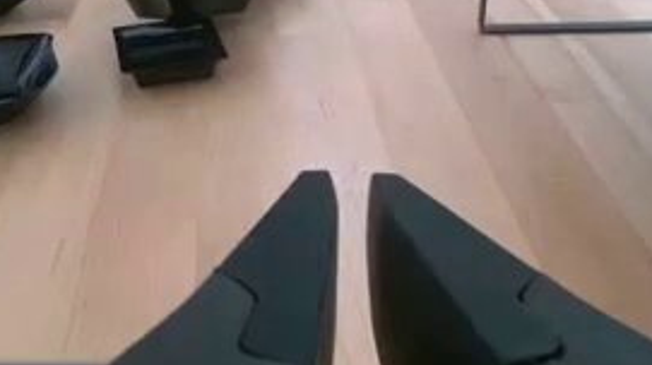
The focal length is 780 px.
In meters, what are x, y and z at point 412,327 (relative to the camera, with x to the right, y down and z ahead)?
(0.009, 0.016, 0.088)

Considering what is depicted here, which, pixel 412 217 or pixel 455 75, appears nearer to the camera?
pixel 412 217

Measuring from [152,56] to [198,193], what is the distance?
0.122 meters

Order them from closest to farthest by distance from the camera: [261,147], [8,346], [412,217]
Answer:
1. [412,217]
2. [8,346]
3. [261,147]

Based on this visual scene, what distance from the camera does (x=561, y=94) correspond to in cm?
44.6

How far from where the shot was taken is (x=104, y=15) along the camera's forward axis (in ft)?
1.756

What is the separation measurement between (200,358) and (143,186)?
1.040 feet

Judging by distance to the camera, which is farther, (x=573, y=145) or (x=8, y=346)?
(x=573, y=145)

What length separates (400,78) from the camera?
0.458 metres

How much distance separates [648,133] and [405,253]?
14.29 inches

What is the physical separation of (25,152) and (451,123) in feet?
0.729

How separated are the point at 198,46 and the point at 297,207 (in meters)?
0.384

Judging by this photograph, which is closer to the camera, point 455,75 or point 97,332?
point 97,332

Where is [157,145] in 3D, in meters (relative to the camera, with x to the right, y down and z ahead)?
(-0.087, -0.019, 0.399)

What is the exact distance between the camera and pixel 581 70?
1.543ft

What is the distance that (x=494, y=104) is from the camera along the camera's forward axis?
438 millimetres

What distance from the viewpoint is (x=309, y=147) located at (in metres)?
0.402

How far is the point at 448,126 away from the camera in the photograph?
1.367 feet

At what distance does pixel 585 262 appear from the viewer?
1.100 feet

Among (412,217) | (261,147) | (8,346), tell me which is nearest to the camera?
(412,217)

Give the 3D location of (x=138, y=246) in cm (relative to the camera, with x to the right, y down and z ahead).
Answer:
(-8.0, 2.7, 33.5)

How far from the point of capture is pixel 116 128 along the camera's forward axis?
0.413 m

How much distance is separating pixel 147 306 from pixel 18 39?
21.6 cm
